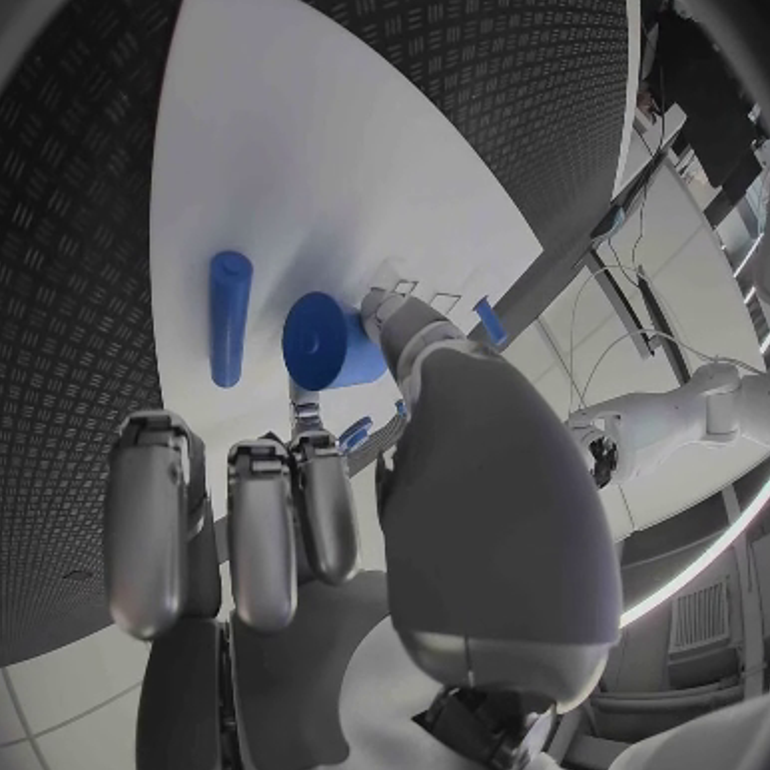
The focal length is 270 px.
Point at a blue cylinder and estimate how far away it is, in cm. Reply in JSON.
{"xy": [230, 274], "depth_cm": 7.3}
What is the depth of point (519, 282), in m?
0.363
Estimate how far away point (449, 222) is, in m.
0.139
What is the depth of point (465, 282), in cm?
21.7
